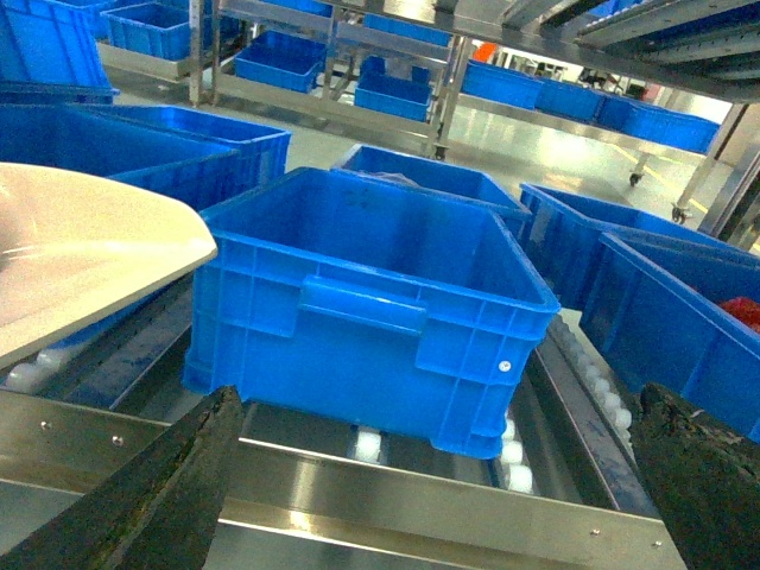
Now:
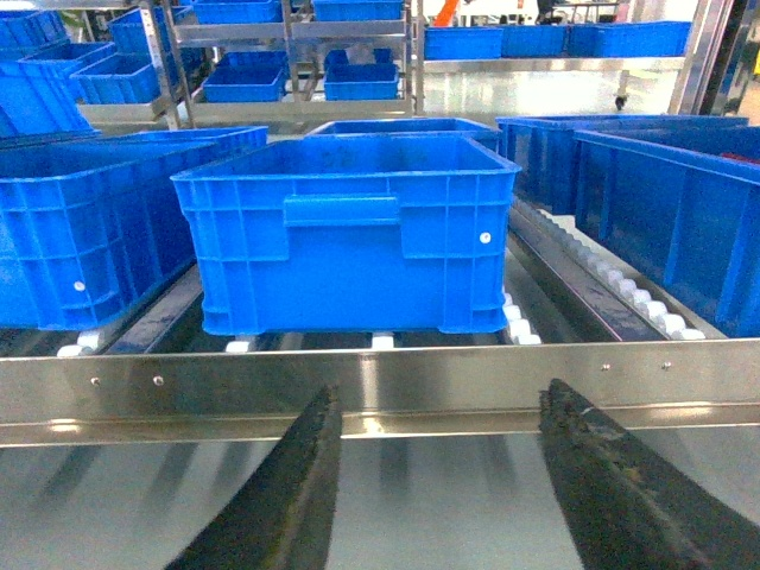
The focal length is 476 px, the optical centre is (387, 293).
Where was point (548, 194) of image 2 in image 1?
[558, 280]
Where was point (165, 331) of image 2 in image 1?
[138, 379]
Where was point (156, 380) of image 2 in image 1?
[114, 440]
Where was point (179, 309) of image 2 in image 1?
[160, 349]
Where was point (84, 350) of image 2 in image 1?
[42, 373]
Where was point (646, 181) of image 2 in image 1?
[667, 317]
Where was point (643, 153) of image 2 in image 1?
[671, 290]
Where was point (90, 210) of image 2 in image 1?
hidden
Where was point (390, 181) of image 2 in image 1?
[422, 289]
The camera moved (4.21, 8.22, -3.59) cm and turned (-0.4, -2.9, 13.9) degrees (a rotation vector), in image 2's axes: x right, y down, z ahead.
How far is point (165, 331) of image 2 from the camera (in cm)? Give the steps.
Match in image 1: (138, 379)
Lens distortion: small
Corrected for the turn = (138, 379) rotated by (0.4, 2.9, -13.9) degrees = (195, 427)
Parallax in y = 427 - 331 = 96 px
Pixels from centre = 427 - 293 = 134 px
Depth = (focal length * move down - pixels from centre * move ahead) / parallax = (476 * 8.22 - 134 * (-3.59)) / 96 = (3912.72 - (-481.06)) / 96 = 4393.78 / 96 = 45.8 cm
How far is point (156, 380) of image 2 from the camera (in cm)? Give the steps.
Match in image 1: (114, 440)
Lens distortion: small
Corrected for the turn = (114, 440) rotated by (0.4, 2.9, -13.9) degrees = (187, 489)
Parallax in y = 489 - 380 = 109 px
Pixels from centre = 489 - 293 = 196 px
Depth = (focal length * move down - pixels from centre * move ahead) / parallax = (476 * 8.22 - 196 * (-3.59)) / 109 = (3912.72 - (-703.64)) / 109 = 4616.36 / 109 = 42.4 cm
